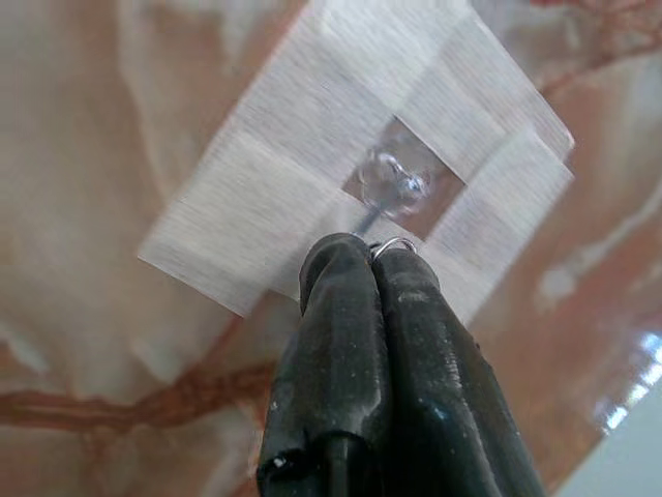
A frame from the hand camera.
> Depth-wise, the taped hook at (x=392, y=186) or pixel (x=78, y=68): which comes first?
pixel (x=78, y=68)
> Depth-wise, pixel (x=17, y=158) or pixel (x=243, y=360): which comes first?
pixel (x=17, y=158)
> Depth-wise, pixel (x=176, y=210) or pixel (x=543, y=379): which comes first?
pixel (x=176, y=210)
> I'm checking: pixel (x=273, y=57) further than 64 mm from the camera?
yep
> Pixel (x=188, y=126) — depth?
about 97 mm
